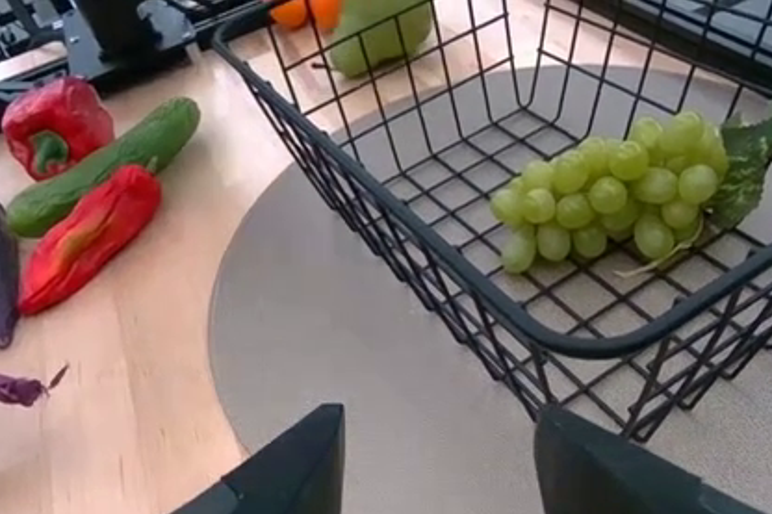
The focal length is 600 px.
For a 5.7 cm opening, is the long red pepper at column 112, row 214 narrow enough? Write 1 for yes and 0 for no.
1
Tell me the actual length of the long red pepper at column 112, row 214.
about 12.0 cm
Pick the nearer of the round red pepper at column 58, row 121 and the basket at column 540, row 334.
the basket
Need depth of the long red pepper at column 112, row 214 from the camera.
about 39.1 cm
Quick one: depth of the cucumber at column 156, row 138?
about 44.2 cm
